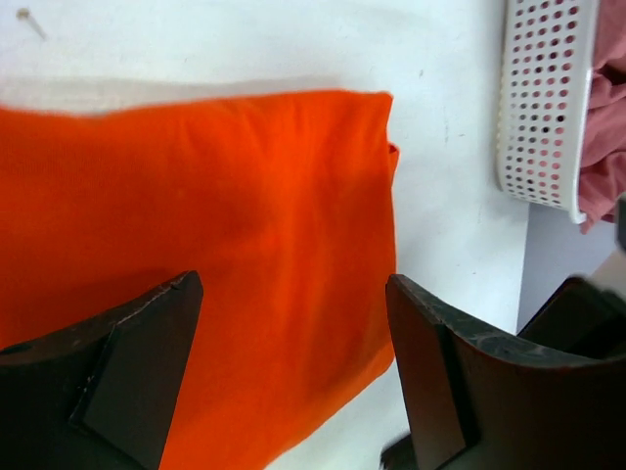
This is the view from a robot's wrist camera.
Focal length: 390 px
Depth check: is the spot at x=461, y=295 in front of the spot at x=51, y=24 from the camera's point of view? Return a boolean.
false

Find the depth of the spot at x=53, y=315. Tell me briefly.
About 12.5 centimeters from the camera.

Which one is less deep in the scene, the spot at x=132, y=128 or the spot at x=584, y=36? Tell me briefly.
That's the spot at x=132, y=128.

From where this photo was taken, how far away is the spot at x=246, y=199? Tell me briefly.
Depth: 17.0 centimeters.

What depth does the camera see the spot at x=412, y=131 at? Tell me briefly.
31.3 centimeters from the camera.

